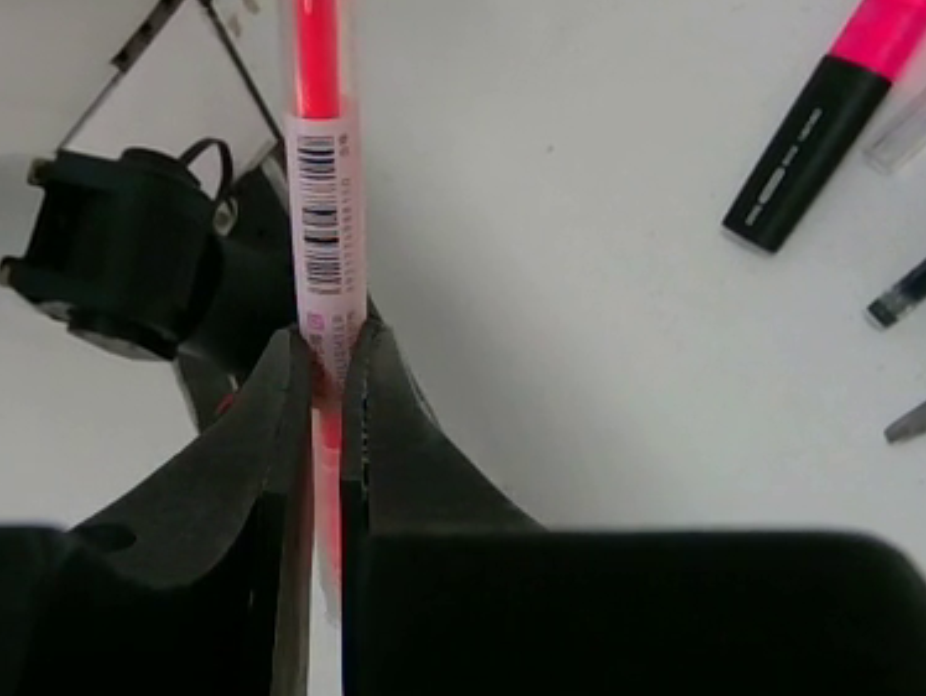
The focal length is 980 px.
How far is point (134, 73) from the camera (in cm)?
73.7
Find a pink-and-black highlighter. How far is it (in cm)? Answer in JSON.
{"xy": [892, 18], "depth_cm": 34.4}
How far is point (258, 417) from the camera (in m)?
0.10
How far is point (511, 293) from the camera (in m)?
0.43
